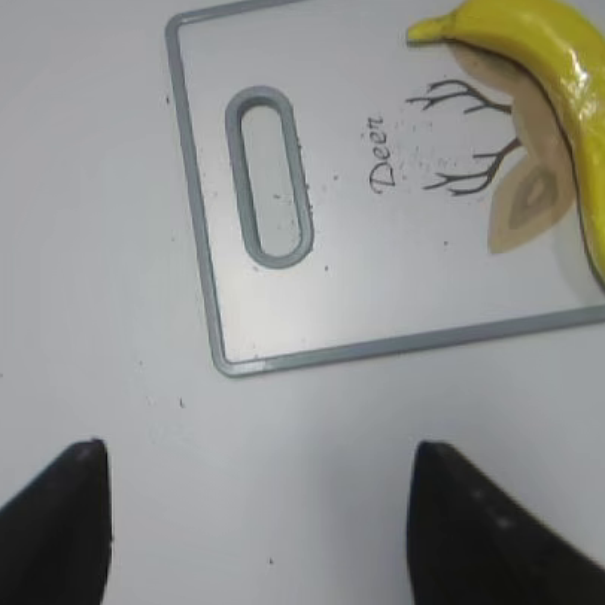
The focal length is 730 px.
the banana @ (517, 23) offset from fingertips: Right by 140 millimeters / up by 74 millimeters / forward by 316 millimeters
